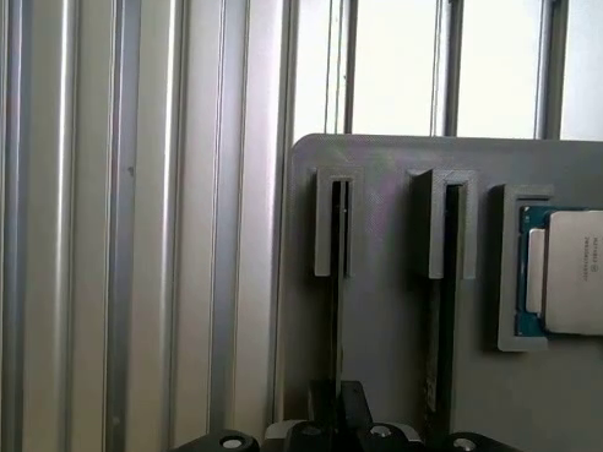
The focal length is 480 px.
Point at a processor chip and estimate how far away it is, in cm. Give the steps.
Location: (599, 279)
Endpoints: (598, 335), (602, 211)
Size in pixels = √((602 − 598)² + (335 − 211)²) = 124 px
True size ≈ 4.2 cm
Distance = focal length × true size / size in pixels = 480 × 4.2 / 124 = 16.3 cm
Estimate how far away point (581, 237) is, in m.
0.16
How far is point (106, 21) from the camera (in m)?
0.18
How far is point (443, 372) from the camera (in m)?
0.16
